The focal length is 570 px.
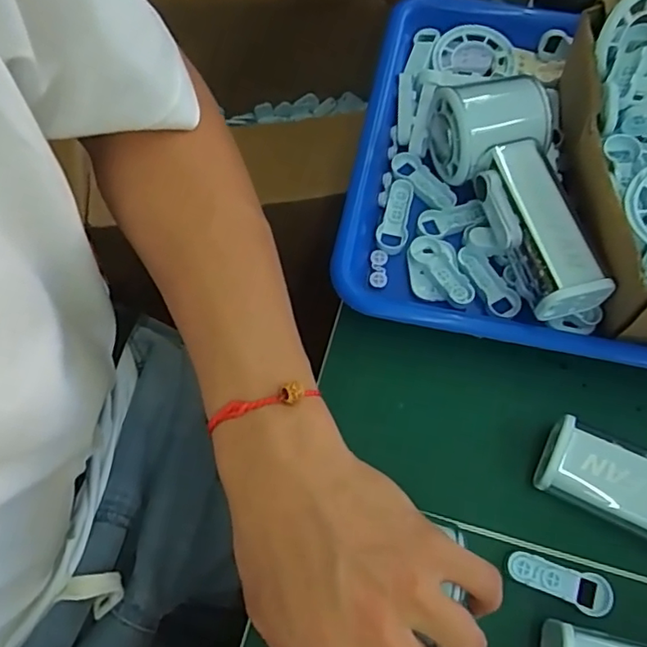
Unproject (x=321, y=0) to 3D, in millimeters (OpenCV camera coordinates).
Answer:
(-3, -417, 737)

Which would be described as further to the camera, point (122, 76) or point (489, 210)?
point (489, 210)

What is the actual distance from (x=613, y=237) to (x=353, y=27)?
0.568 metres

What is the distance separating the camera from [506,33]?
0.395 metres

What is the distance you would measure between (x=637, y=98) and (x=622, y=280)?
4.27 inches

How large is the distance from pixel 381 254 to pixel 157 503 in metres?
0.217

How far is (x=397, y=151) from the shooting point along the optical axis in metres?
0.372

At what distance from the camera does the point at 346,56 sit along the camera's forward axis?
29.33 inches

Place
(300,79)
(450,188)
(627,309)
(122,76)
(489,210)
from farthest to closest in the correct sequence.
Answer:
1. (300,79)
2. (450,188)
3. (489,210)
4. (627,309)
5. (122,76)

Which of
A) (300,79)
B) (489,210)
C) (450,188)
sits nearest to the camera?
(489,210)

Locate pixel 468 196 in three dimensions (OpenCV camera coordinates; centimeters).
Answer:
(9.1, -8.0, 35.8)

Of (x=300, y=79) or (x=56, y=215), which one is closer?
(x=56, y=215)

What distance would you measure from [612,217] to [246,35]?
625 millimetres

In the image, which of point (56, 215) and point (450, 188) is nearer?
point (56, 215)

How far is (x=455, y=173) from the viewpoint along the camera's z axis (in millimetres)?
344

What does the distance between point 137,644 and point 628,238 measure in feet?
1.161

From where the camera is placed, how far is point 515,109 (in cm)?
33.3

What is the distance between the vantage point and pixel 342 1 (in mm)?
738

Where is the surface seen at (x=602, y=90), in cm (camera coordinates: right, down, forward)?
(14.9, -12.4, 30.4)

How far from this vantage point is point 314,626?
0.208 metres

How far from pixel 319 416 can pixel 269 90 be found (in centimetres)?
73.3

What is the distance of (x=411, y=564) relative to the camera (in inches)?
8.52

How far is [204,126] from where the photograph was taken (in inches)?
10.10
